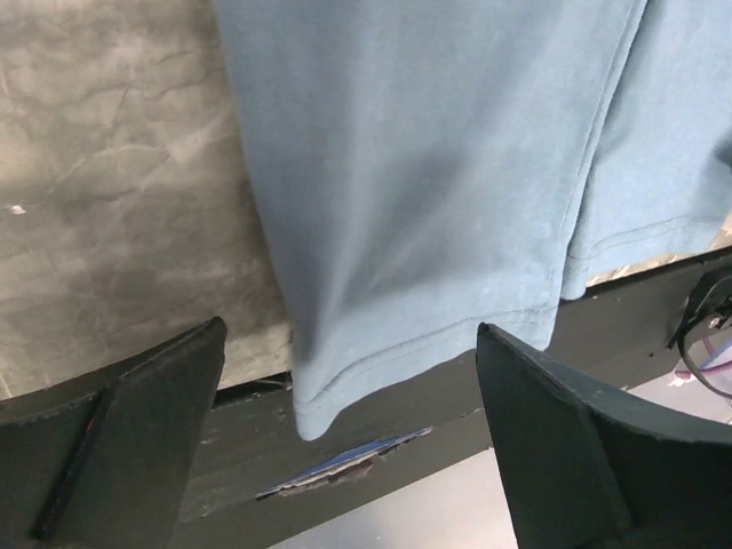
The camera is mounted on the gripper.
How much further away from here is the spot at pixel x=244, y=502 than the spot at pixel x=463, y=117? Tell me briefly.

Around 58 mm deeper.

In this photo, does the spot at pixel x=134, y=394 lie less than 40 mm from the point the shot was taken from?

No.

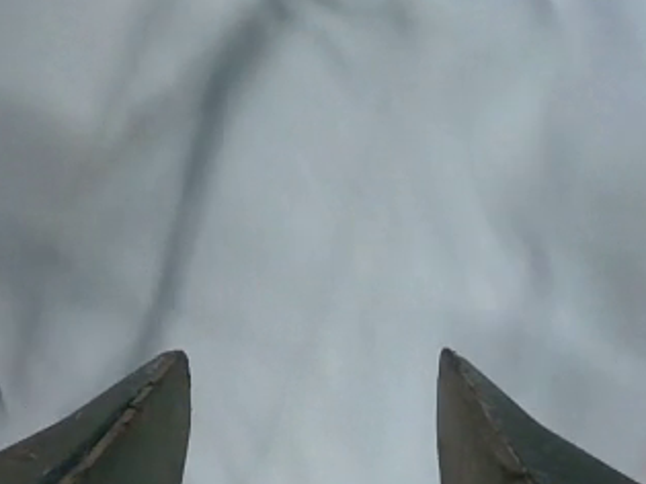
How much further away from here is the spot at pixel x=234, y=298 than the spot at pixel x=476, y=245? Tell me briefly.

Around 37 mm deeper.

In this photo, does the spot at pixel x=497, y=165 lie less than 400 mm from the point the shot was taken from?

Yes.

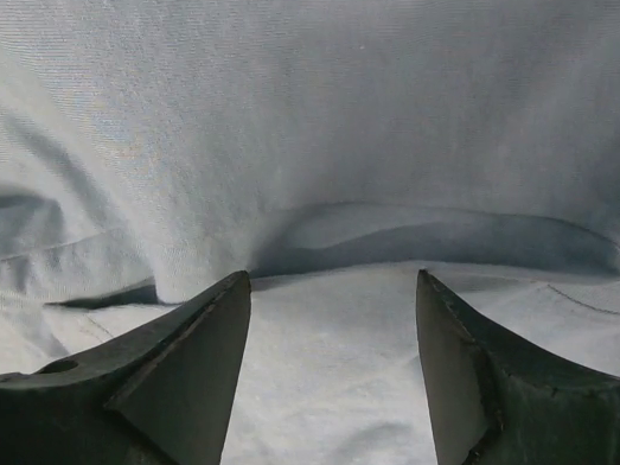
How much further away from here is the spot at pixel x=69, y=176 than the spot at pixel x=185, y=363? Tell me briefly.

Around 63 mm deeper.

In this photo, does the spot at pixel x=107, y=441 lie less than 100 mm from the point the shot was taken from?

Yes.

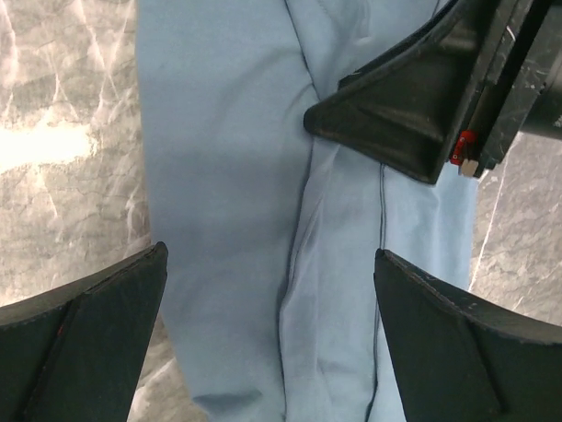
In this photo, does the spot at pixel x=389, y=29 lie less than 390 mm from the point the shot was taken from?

Yes.

